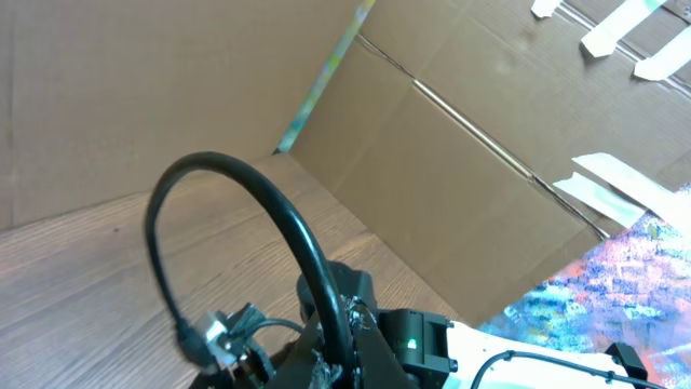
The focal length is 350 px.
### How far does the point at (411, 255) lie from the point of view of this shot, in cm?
~107.3 cm

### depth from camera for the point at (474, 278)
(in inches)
~39.2 in

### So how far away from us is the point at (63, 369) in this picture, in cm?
~48.7 cm

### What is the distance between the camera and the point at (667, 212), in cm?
~74.1 cm

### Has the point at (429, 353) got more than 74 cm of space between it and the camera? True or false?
False

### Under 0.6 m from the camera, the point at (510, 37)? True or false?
False

